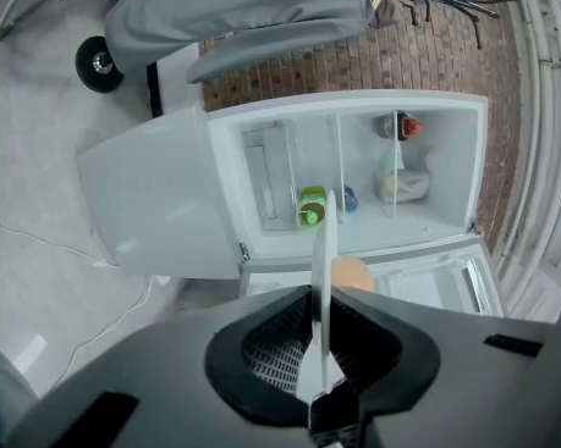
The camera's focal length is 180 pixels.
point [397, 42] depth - 56 cm
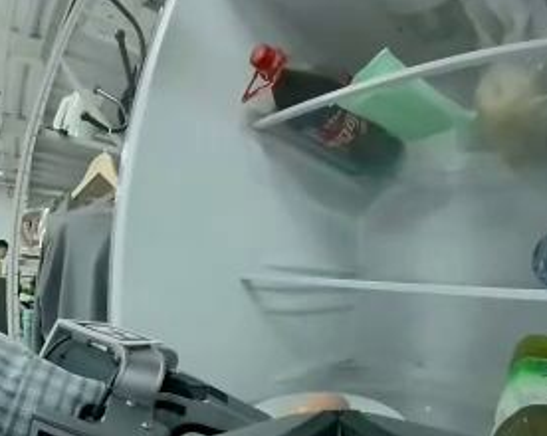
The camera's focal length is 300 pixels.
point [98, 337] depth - 20 cm
